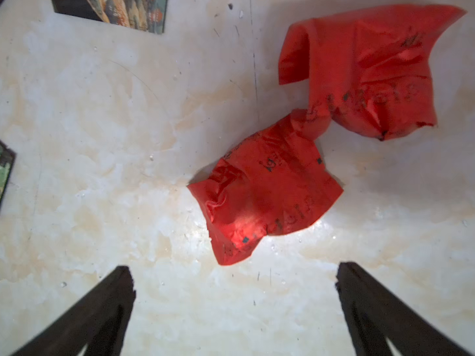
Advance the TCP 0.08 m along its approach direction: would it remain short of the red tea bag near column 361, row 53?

no

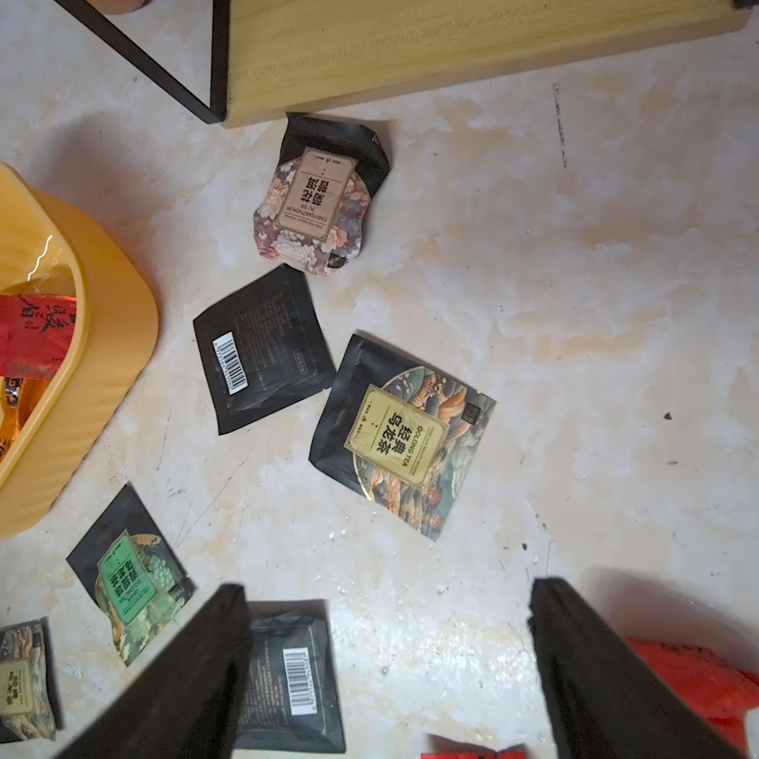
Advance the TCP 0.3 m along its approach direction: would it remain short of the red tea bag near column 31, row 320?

no

